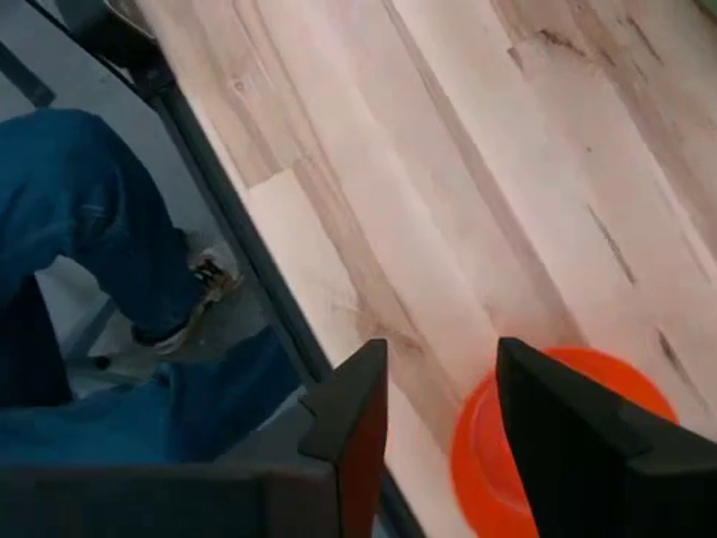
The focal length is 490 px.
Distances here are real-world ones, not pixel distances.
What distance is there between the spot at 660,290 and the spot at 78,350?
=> roughly 115.4 centimeters
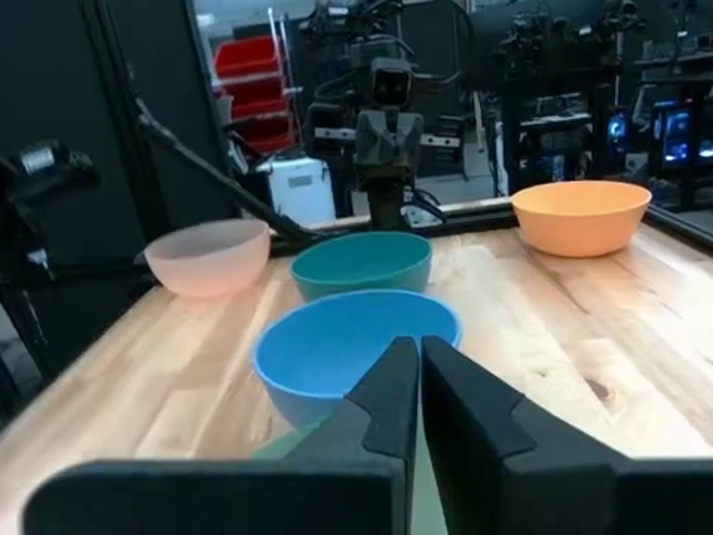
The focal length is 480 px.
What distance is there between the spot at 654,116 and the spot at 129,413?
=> roughly 405.5 centimeters
